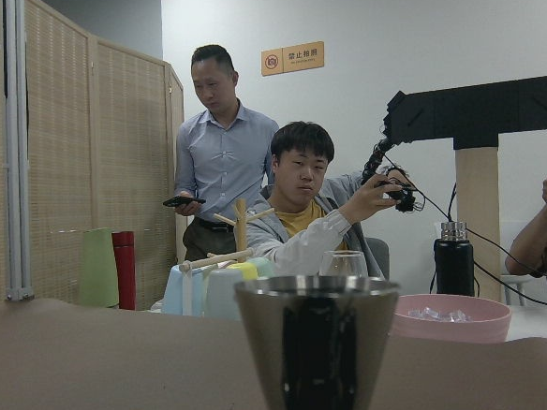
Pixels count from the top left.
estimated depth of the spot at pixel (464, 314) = 74.0 cm
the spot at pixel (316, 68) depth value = 255.1 cm
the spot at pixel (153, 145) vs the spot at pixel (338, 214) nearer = the spot at pixel (338, 214)
